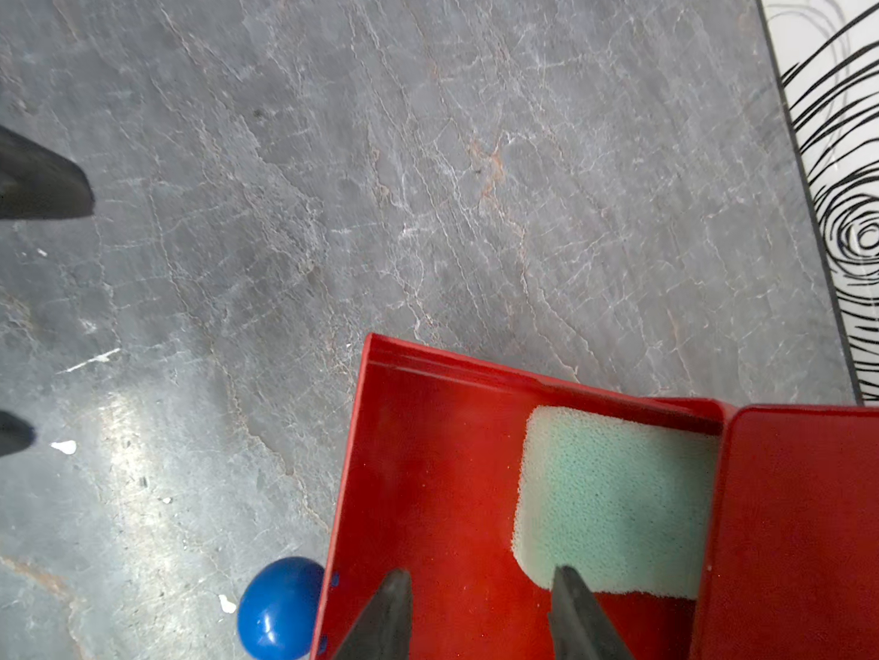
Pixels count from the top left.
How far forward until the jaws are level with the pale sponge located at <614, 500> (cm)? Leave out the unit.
6.9

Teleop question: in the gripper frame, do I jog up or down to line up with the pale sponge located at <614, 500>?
down

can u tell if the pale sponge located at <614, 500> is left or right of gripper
right

